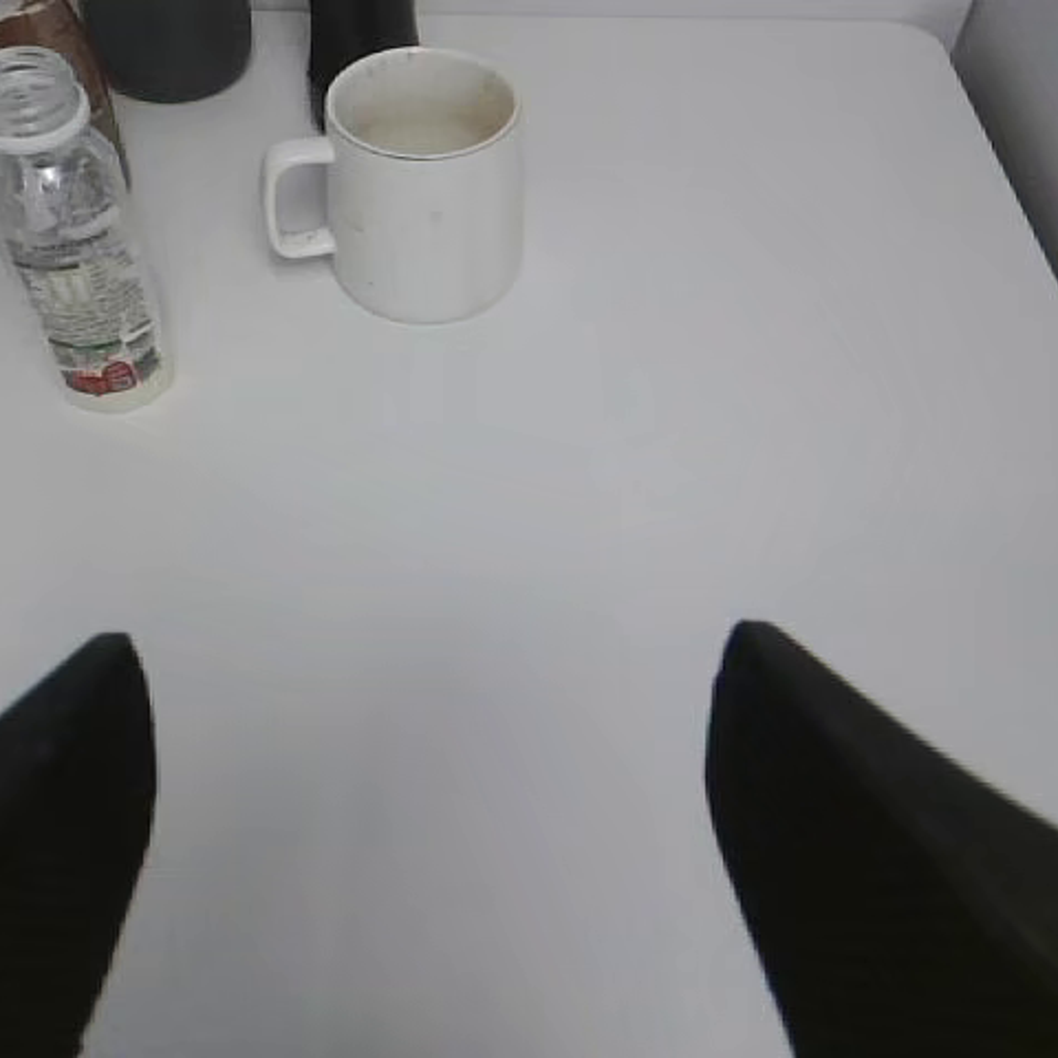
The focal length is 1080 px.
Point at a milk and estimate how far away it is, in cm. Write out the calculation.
Position in the image: (71, 232)
Endpoints: (12, 48), (113, 402)
Size in pixels = √((113 - 12)² + (402 - 48)²) = 368 px
Physical size ≈ 13.6 cm
Distance = focal length × physical size / size in pixels = 1080 × 13.6 / 368 = 39.9 cm
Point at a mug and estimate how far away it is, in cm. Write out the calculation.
Position in the image: (411, 181)
Endpoints: (394, 49), (394, 320)
Size in pixels = 320 - 49 = 271 px
Physical size ≈ 11.4 cm
Distance = focal length × physical size / size in pixels = 1080 × 11.4 / 271 = 45.4 cm
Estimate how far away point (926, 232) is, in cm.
51.4
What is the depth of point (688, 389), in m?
0.454
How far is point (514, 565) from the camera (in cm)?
40.2
